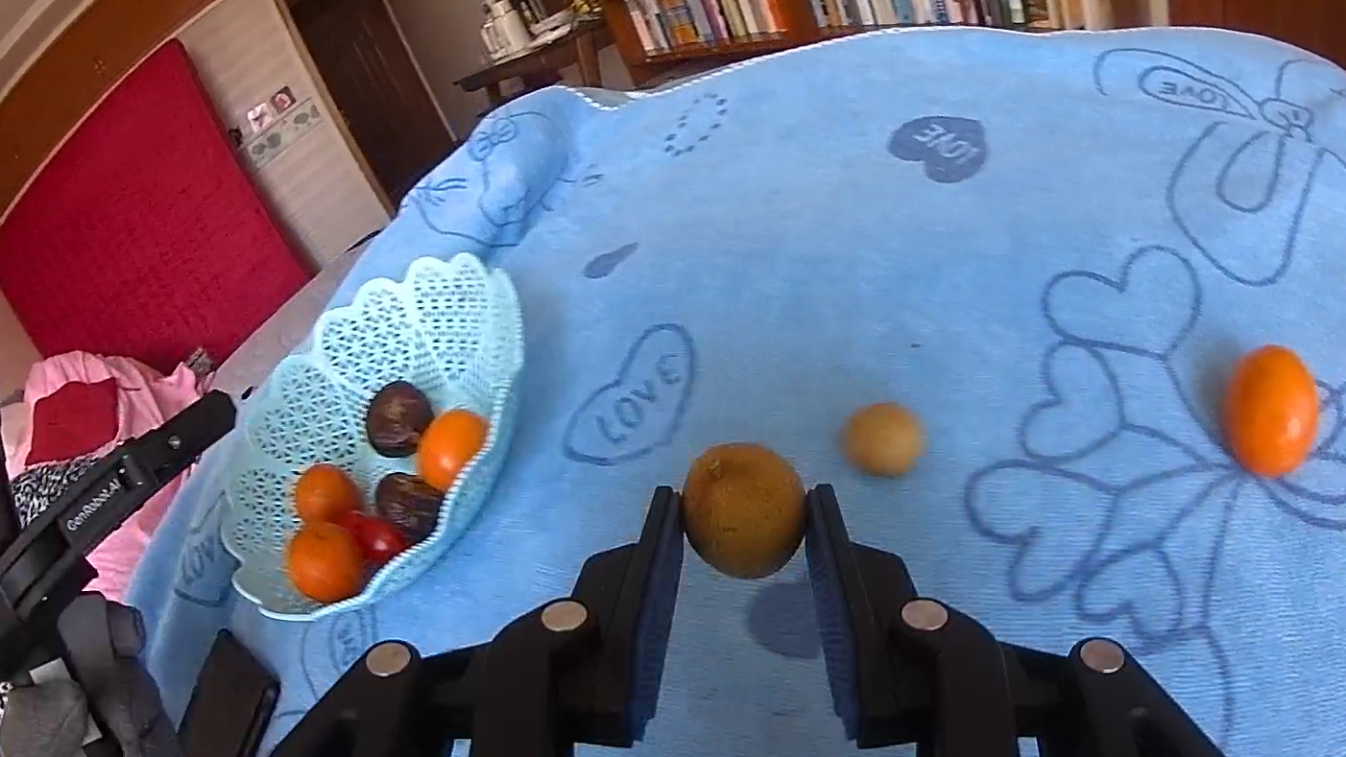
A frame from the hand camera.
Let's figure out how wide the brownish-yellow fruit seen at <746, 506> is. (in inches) Just about 1 in.
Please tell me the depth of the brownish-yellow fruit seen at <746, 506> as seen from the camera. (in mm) The camera is 110 mm from the brownish-yellow fruit seen at <746, 506>.
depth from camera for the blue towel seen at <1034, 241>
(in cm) 25 cm or so.
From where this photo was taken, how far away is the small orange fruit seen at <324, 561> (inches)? Somewhere near 8 in.
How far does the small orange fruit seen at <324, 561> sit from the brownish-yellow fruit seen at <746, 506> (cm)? Roughly 21 cm in a straight line.
